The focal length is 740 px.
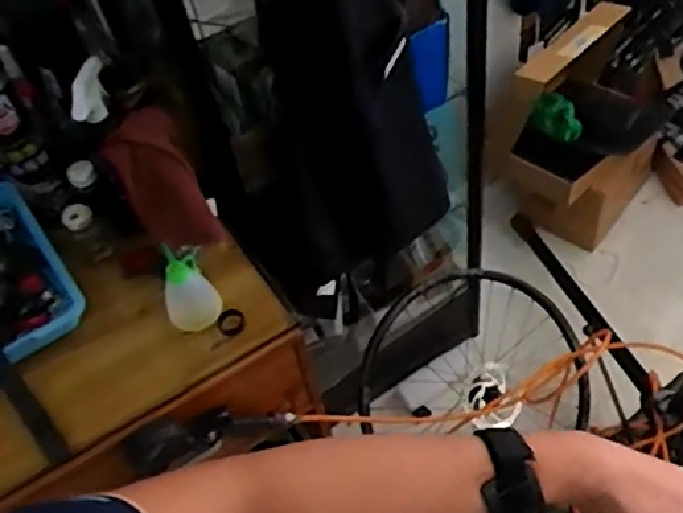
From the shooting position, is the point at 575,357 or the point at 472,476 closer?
the point at 472,476

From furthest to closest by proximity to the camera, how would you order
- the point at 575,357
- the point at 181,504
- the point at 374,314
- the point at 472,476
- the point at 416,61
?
the point at 374,314 → the point at 575,357 → the point at 416,61 → the point at 472,476 → the point at 181,504

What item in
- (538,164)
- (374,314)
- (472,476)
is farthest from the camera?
(538,164)

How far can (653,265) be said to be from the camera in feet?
7.29

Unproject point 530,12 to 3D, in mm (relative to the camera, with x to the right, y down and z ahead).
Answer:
(513, -663, 1977)

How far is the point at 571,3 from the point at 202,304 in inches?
59.64

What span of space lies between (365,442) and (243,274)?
0.59m

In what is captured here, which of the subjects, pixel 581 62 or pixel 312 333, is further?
pixel 581 62

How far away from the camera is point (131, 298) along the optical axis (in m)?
1.01

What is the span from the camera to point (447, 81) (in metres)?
1.28

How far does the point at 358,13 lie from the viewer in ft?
3.30

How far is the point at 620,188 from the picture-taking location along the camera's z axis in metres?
1.98

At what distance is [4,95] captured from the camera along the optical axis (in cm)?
93.9

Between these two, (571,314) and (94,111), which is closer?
(94,111)

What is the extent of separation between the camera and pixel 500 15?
199.4cm

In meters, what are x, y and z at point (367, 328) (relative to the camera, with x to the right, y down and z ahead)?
(0.057, 0.154, 1.569)

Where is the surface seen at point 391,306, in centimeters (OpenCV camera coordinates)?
(10.5, 10.3, 153.0)

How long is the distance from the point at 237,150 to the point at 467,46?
45.7cm

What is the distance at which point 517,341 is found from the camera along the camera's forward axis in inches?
63.54

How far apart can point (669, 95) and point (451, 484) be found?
7.043ft

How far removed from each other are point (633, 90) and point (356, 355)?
1.25 metres

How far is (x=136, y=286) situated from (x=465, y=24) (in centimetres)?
69.1

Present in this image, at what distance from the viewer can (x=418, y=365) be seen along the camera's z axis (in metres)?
1.78
